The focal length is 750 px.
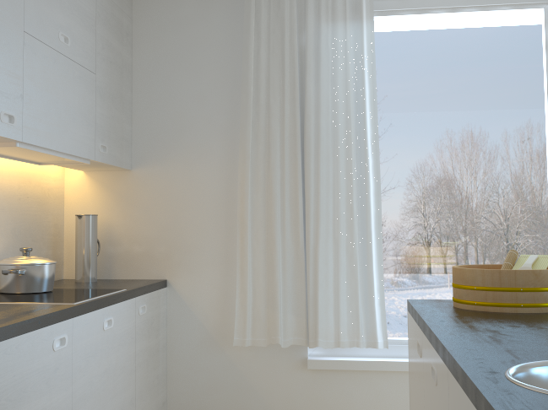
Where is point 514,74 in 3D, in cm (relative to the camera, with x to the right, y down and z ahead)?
(127, -69, 400)

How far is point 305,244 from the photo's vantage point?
12.9ft

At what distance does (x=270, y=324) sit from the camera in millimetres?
3890

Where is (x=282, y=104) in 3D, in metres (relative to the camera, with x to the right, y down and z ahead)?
(0.04, -0.54, 3.96)

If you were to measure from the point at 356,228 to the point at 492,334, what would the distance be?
1.91m

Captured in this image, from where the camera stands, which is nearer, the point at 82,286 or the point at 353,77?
the point at 82,286

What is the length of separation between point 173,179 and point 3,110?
5.18 ft

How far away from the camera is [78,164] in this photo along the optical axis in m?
3.71

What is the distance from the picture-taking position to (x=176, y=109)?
13.4ft

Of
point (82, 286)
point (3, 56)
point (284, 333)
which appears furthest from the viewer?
point (284, 333)

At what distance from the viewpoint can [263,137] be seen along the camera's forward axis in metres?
3.97

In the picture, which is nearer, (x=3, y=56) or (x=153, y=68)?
(x=3, y=56)

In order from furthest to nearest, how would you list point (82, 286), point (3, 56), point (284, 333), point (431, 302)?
1. point (284, 333)
2. point (82, 286)
3. point (431, 302)
4. point (3, 56)

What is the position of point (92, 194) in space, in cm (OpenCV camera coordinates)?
(-101, -6, 411)

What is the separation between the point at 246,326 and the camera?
3.92m

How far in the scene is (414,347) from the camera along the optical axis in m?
2.64

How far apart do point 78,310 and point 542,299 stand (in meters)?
1.60

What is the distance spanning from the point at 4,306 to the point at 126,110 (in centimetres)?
161

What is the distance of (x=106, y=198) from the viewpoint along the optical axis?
13.5 ft

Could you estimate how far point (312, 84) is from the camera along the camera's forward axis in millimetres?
3926

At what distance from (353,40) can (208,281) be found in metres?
1.50

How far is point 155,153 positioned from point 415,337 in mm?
2030

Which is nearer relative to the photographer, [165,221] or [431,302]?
[431,302]
